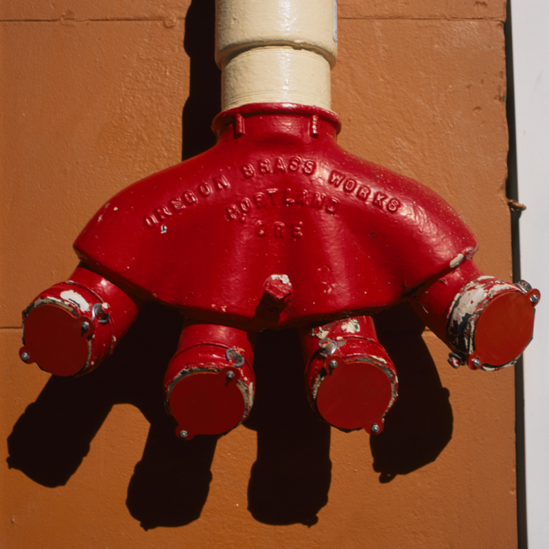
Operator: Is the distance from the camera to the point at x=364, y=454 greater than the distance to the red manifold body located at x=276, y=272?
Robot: Yes.
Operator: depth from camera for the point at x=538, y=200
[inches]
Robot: About 40.8 in.
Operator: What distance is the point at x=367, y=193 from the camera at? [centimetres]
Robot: About 82.7 cm.
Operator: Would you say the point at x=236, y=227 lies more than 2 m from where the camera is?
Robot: No.
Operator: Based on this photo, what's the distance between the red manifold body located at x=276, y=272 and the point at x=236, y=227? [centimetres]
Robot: About 8.0 cm.
